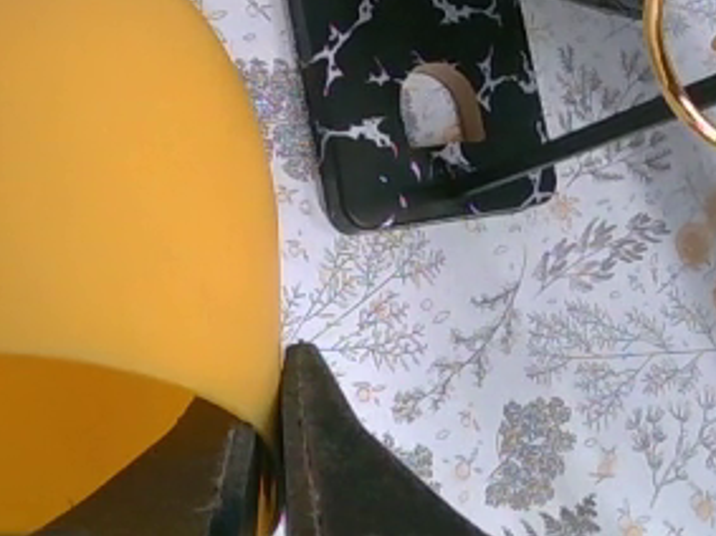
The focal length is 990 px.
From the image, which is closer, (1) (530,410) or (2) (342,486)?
(2) (342,486)

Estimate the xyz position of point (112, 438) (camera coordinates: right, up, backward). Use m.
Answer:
(-0.039, -0.027, -0.155)

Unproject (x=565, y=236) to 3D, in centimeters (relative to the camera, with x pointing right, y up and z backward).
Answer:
(12.1, 1.9, -59.1)

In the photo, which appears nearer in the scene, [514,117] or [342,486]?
[342,486]

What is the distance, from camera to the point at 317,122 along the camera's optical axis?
1.665ft

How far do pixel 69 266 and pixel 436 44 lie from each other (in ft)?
1.513

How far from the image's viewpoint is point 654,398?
0.607 metres

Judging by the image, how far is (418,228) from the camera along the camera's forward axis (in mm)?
545

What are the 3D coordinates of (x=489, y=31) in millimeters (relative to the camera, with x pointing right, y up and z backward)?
(74, 134, -559)

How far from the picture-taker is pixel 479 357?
0.553 meters

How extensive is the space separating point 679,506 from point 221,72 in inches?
21.02

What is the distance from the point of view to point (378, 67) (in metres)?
0.523

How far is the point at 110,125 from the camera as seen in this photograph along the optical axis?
0.385 ft

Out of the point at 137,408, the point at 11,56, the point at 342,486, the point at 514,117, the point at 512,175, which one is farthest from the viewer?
the point at 514,117

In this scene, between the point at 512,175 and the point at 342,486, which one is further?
the point at 512,175

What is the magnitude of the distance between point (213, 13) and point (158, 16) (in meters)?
0.380

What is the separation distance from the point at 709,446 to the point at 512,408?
0.148 metres

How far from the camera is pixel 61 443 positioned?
6.14 inches

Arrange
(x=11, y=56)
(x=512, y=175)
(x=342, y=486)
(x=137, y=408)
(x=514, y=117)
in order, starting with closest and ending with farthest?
(x=342, y=486) → (x=11, y=56) → (x=137, y=408) → (x=512, y=175) → (x=514, y=117)

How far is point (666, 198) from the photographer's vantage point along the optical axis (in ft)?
2.073

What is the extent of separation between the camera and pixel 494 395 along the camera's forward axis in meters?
0.554

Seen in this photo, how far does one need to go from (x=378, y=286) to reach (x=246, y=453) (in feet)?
1.407

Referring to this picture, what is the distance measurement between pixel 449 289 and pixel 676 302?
6.51 inches
